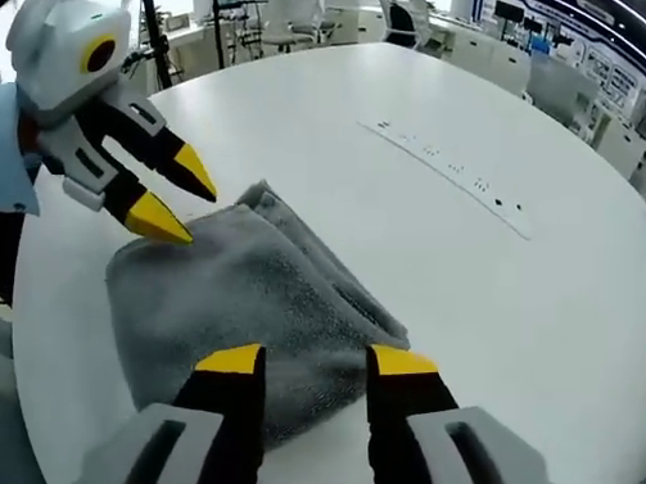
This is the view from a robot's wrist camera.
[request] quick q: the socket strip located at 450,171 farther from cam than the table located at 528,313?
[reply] Yes.
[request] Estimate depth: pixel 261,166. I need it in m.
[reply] 0.302m.
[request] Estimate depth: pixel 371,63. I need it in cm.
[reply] 59.6cm.
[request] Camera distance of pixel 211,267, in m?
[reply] 0.174m.
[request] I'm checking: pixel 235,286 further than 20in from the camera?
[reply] No.
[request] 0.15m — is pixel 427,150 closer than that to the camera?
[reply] No.
